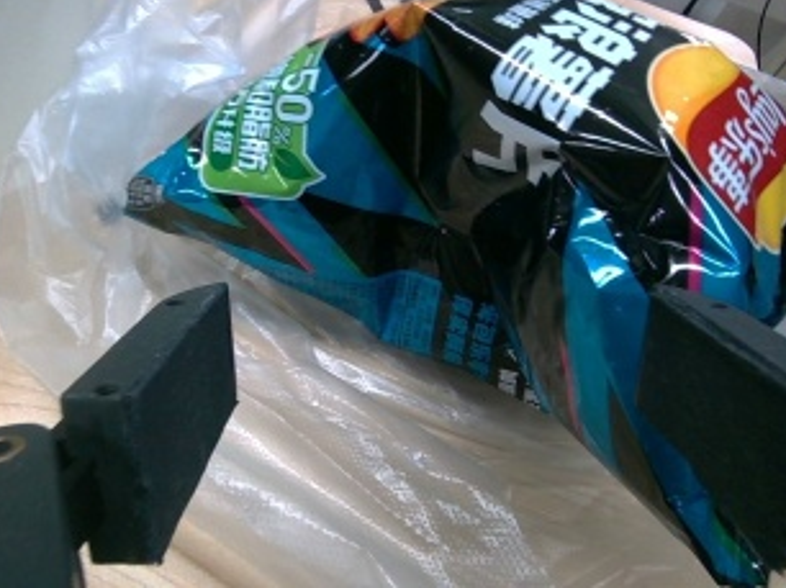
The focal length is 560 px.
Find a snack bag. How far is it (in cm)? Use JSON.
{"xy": [507, 157], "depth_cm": 13.4}
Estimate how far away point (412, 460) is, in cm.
17.4
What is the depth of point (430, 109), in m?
0.147
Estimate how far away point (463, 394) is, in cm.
19.2
